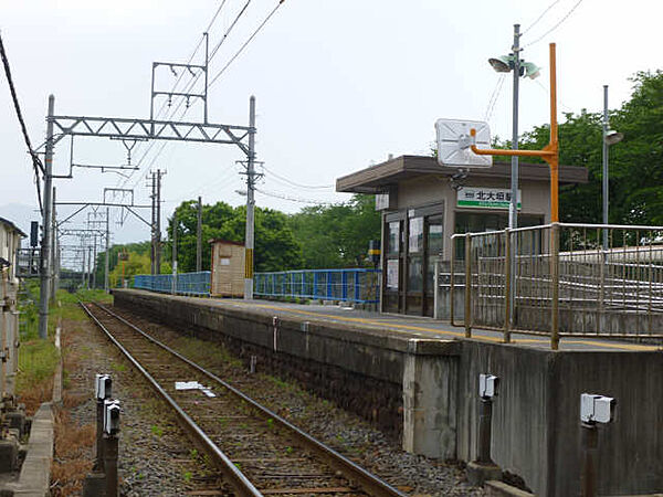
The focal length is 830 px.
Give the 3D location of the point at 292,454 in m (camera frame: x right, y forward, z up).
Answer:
(-0.45, 9.55, -2.36)

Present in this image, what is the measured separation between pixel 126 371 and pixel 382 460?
10853mm

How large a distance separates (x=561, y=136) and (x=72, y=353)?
1144 inches

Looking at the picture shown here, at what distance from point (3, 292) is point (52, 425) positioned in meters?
2.14

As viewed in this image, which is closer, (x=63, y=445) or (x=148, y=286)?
(x=63, y=445)

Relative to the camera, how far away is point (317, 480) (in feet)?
27.3

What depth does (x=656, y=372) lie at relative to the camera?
294 inches

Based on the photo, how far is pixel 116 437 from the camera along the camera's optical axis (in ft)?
21.6

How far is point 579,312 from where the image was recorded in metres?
7.61

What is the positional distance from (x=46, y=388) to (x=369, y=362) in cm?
656

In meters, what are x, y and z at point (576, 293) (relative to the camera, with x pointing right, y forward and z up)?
(2.26, 7.70, -0.41)

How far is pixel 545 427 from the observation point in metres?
7.07

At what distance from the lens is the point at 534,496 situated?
22.7 feet

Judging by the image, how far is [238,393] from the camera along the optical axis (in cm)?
1398

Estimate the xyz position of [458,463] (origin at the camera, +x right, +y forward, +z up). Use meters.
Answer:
(1.34, 8.82, -2.27)

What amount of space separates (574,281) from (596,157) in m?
34.1

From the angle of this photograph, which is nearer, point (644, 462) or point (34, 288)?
point (644, 462)

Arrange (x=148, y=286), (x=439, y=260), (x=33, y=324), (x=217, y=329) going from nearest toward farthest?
1. (x=439, y=260)
2. (x=217, y=329)
3. (x=33, y=324)
4. (x=148, y=286)

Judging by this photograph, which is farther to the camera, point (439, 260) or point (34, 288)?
point (34, 288)

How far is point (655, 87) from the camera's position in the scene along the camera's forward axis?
37.0 metres

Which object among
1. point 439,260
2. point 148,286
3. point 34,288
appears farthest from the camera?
point 34,288

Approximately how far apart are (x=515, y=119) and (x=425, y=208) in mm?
2473

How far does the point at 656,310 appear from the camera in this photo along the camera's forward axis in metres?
7.85
